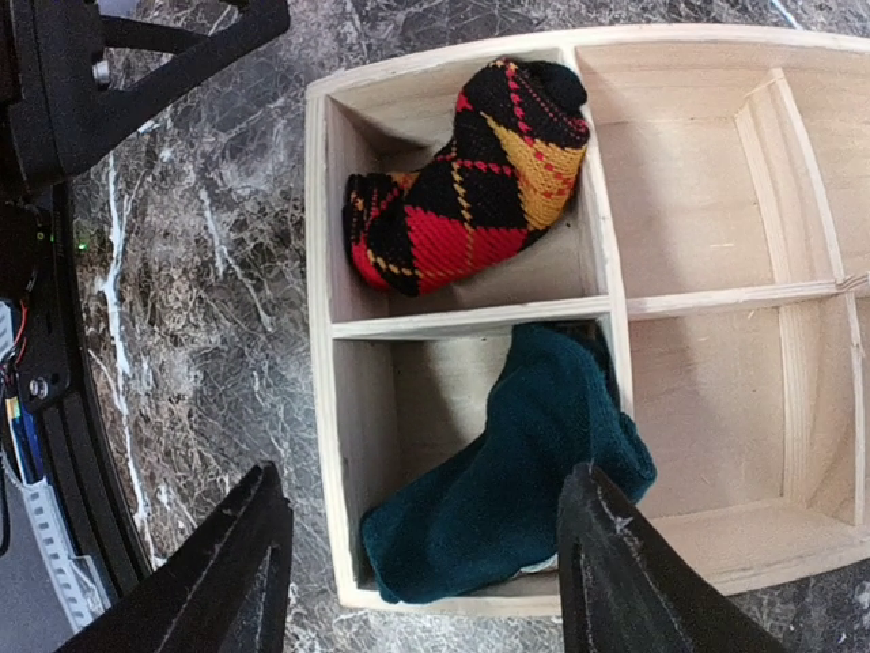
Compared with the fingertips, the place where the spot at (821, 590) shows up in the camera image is lower.
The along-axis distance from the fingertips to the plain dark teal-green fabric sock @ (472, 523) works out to 1 centimetre.
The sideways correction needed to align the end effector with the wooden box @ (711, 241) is 10 centimetres right.
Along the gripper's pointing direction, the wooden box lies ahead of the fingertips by 9 centimetres.
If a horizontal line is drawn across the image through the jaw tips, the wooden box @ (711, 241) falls above it.
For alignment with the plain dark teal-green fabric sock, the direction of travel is right.
